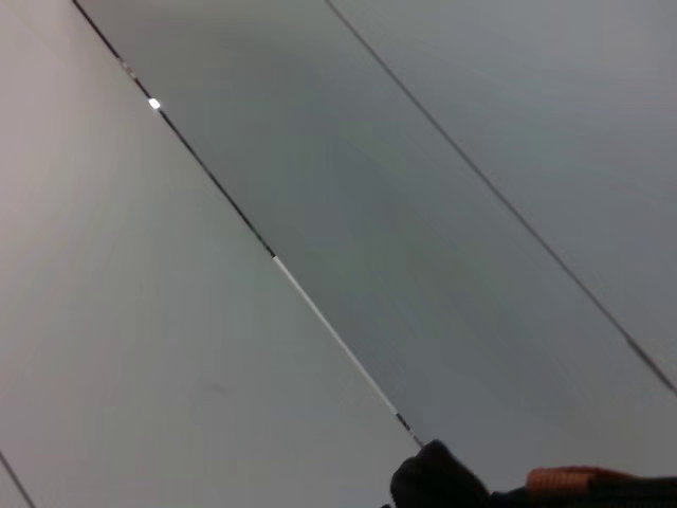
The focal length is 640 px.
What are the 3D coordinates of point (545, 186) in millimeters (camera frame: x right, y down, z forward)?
(148, -51, 477)

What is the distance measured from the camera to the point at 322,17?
568 millimetres

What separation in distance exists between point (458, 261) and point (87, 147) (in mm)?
553

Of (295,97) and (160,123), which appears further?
(160,123)

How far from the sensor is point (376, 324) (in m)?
0.766

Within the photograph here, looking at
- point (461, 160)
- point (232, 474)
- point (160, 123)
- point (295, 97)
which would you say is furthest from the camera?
point (160, 123)

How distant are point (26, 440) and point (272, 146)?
0.431m

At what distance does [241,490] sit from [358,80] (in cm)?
48.9

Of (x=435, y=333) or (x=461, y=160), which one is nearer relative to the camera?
(x=461, y=160)

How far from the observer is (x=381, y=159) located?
60.3cm

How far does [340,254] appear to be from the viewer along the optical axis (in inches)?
29.33

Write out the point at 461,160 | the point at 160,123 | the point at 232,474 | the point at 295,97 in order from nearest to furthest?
the point at 461,160, the point at 295,97, the point at 232,474, the point at 160,123

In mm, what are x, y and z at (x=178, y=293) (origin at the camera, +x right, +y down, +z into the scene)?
(-215, 49, 824)

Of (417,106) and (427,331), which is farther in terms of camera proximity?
(427,331)

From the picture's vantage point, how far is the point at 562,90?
0.428 meters

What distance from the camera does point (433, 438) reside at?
0.795 metres

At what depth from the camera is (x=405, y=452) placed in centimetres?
81.9

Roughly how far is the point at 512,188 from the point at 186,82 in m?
0.487

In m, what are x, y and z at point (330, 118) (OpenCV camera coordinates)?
(-0.015, -0.135, 0.630)

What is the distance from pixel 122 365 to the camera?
77.6 cm

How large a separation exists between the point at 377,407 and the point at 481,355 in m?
0.241

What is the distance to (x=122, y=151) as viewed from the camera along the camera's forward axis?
0.883m

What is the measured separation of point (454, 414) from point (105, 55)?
0.697 m
